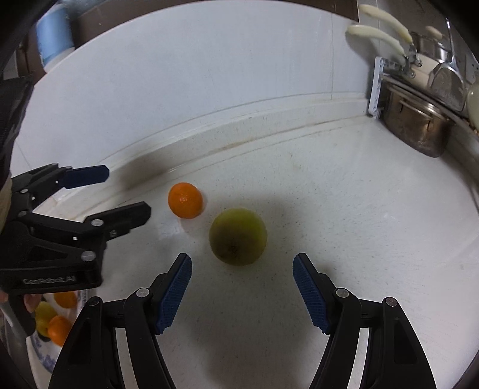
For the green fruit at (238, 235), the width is 4.6 centimeters.
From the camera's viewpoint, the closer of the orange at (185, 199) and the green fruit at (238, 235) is the green fruit.
